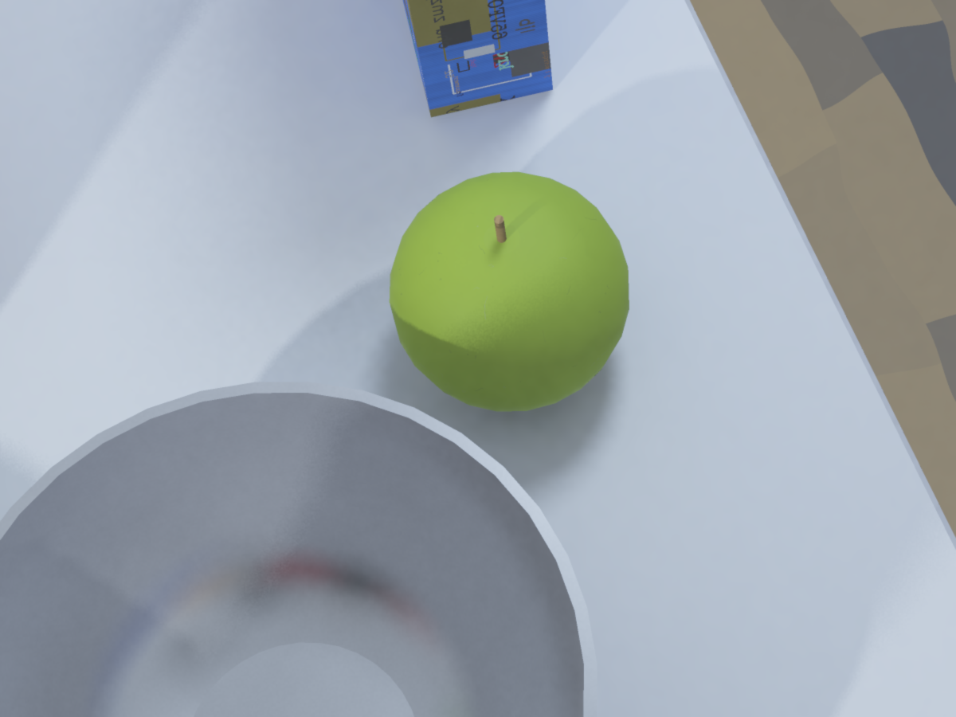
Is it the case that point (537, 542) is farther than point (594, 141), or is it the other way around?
point (594, 141)

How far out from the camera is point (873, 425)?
1.856 feet

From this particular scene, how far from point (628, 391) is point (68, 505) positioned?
15.9 cm

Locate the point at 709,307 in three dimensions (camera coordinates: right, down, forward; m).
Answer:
(0.066, -0.015, 0.585)

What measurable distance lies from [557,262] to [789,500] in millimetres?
94

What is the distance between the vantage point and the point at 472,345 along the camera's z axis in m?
0.532

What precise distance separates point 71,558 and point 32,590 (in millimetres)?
13

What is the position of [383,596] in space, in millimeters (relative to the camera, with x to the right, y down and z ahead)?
(-25, 63, 545)

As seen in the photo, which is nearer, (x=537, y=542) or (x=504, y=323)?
(x=537, y=542)

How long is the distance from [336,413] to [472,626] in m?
0.067

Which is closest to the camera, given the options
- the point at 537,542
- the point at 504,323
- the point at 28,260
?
the point at 537,542

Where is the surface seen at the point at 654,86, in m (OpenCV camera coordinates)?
(0.053, -0.082, 0.618)

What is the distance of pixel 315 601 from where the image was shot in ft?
1.803

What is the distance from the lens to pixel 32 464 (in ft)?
1.907

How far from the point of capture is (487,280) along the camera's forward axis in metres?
0.528

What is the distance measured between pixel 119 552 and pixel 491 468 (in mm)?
105

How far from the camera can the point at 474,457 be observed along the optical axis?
1.634ft

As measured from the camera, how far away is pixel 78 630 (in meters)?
0.531

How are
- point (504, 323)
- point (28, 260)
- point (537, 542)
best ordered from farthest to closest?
point (28, 260) → point (504, 323) → point (537, 542)

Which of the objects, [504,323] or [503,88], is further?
[503,88]

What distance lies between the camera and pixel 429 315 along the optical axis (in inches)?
21.07

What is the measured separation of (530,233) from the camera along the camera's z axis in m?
0.532

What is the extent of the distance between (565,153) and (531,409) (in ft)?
0.306
